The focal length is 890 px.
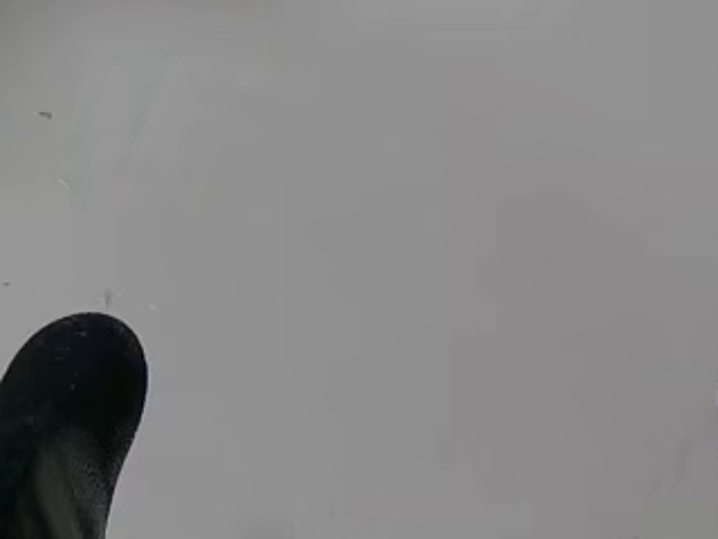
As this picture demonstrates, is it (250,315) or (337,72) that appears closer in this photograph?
(250,315)

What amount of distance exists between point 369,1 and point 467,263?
0.13m

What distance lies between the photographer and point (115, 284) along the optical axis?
24.2cm

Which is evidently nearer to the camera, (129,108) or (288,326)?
(288,326)

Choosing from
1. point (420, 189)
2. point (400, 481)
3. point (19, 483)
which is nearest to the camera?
point (19, 483)

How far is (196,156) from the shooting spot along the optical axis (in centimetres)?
27.5

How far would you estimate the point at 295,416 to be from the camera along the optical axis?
0.21 m

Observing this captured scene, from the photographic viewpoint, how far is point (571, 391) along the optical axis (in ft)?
0.73

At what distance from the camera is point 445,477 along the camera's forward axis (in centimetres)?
20.5

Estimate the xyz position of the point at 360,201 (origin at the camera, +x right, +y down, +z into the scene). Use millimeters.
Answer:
(0, -20, 264)

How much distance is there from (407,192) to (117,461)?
7.21 inches

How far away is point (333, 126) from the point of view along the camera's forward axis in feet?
0.94

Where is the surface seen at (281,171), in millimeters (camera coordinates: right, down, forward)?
(-24, -29, 271)

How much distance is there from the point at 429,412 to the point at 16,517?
0.508 ft

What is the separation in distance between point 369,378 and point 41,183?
0.12 metres

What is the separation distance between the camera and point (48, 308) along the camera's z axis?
235 mm

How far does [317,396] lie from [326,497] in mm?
27

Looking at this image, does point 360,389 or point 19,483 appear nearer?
point 19,483

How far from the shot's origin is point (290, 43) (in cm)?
31.3

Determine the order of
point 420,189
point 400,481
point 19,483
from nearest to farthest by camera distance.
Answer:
point 19,483, point 400,481, point 420,189

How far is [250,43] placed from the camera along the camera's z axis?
0.31 meters

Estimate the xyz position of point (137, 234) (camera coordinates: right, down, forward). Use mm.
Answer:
(-63, -10, 254)
